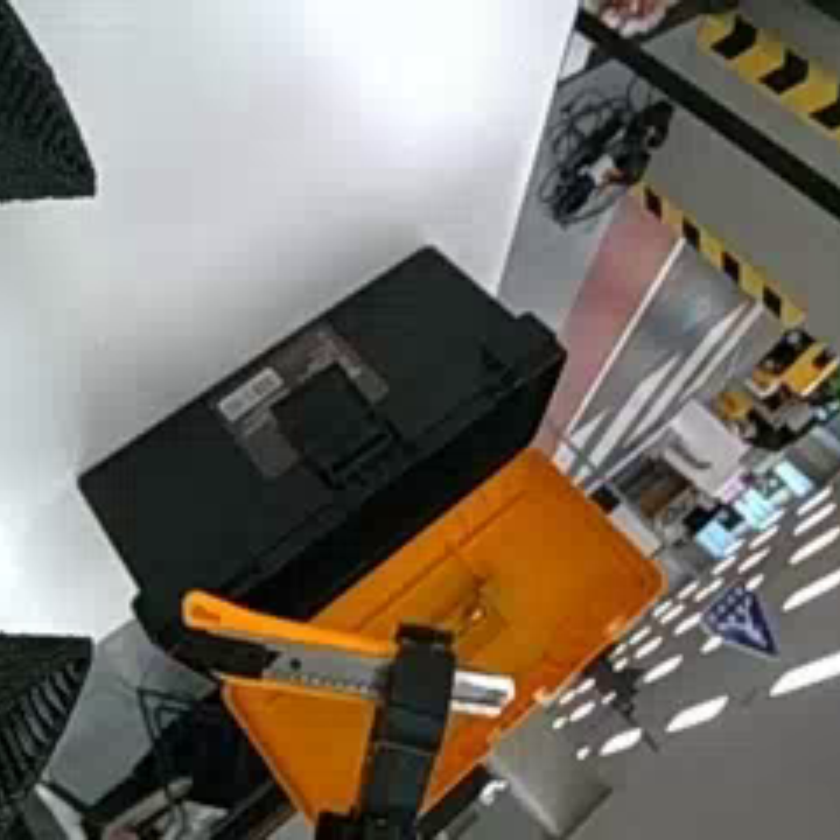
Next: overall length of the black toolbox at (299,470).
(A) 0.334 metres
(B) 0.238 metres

A

